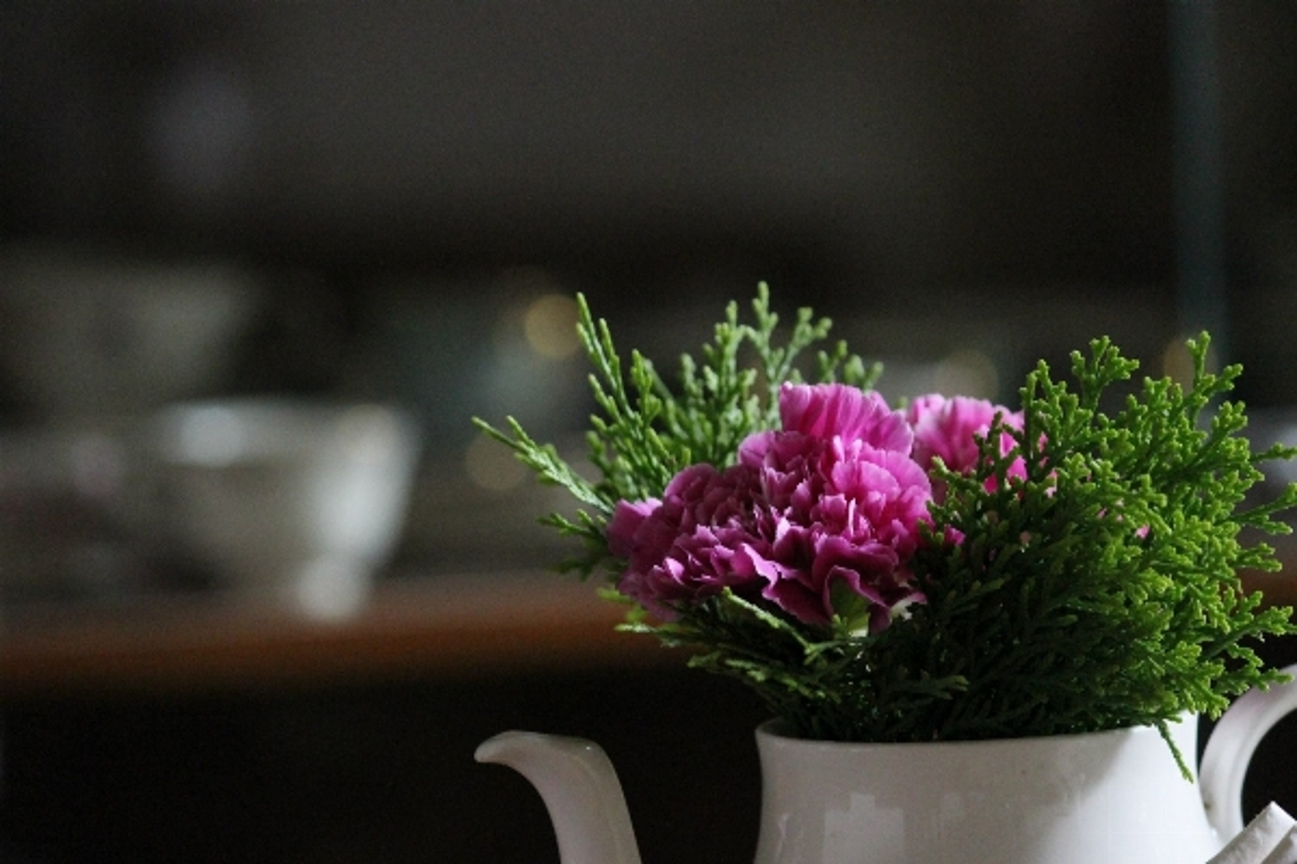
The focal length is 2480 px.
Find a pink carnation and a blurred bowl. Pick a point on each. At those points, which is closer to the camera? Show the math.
Pink carnation: at (787, 514), depth: about 52.3 cm
Blurred bowl: at (286, 494), depth: about 105.5 cm
Compare the depths: 52.3 < 105.5
Answer: pink carnation
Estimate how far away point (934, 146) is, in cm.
128.6
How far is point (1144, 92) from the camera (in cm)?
128.1
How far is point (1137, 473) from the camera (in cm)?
52.5
